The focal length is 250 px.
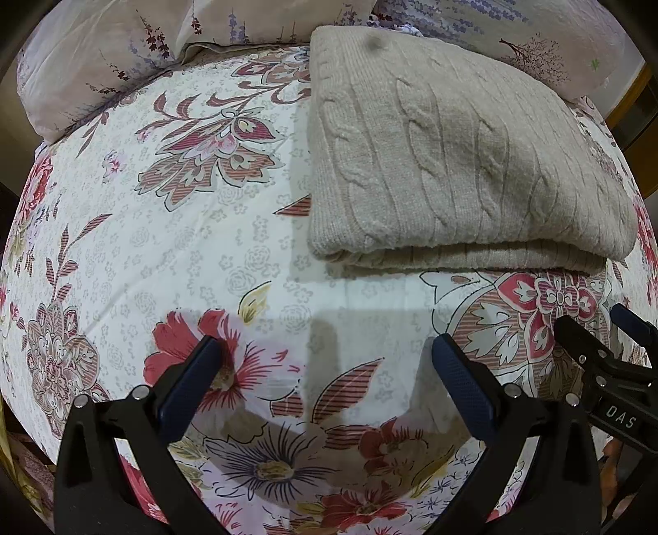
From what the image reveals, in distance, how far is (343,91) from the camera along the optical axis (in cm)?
7.0

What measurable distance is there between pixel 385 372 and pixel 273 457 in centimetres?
5.6

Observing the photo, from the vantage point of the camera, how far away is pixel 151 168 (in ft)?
0.380

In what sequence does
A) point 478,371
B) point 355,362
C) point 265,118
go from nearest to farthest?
1. point 478,371
2. point 355,362
3. point 265,118

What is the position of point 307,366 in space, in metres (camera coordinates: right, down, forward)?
(-0.007, 0.034, 0.089)

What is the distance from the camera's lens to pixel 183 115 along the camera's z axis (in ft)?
0.422

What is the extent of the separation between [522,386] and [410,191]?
0.105 meters

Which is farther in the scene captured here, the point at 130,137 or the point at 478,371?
the point at 130,137

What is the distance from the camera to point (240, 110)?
0.128 metres

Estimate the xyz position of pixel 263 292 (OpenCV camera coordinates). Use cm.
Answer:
(-2.5, 0.8, 9.7)

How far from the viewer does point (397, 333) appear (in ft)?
0.303

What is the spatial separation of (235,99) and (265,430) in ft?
0.610

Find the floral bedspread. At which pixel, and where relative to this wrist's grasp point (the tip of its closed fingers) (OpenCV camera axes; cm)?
[185,247], offset (-6.4, -4.6, -2.9)

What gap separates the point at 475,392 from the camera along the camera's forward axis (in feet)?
0.206

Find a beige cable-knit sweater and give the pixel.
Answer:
[460,164]

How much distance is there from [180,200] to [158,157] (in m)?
0.046

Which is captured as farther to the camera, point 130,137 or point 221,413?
point 130,137

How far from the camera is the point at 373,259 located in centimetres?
9.3

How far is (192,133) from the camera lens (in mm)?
123
